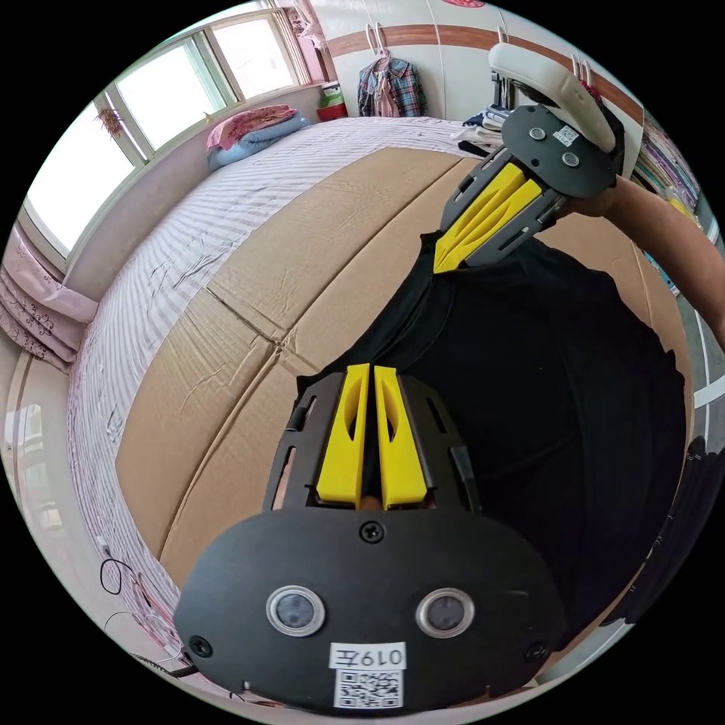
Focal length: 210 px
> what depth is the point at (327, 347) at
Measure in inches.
About 9.7 inches from the camera.
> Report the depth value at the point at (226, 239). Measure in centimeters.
The point at (226, 239) sits about 44.7 centimeters away.
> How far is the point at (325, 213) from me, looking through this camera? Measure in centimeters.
34.5 centimeters, roughly.
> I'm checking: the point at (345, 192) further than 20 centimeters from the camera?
Yes.
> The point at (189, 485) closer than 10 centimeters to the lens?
No.
